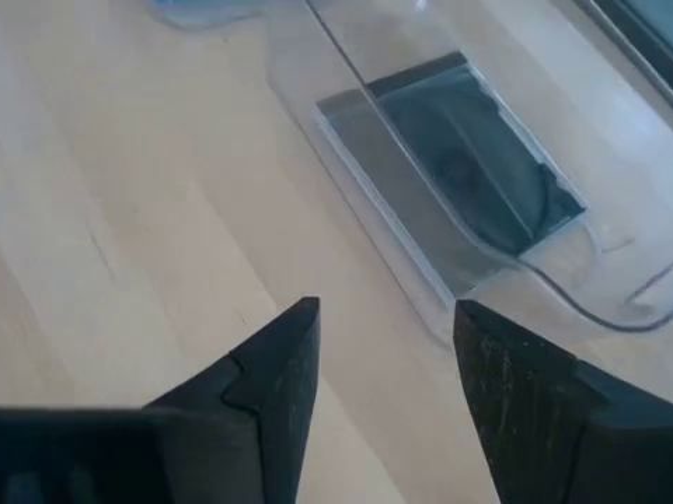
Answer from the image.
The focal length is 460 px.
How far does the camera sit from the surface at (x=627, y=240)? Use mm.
302 millimeters.
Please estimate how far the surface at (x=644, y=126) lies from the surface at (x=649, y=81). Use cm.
5.8 centimeters.
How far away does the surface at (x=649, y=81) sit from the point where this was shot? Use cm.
38.2 centimeters.
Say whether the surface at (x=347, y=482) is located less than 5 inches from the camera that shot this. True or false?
False.
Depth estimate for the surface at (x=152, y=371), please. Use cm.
20.5 centimeters.
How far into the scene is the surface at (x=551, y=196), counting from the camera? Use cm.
30.2 centimeters.
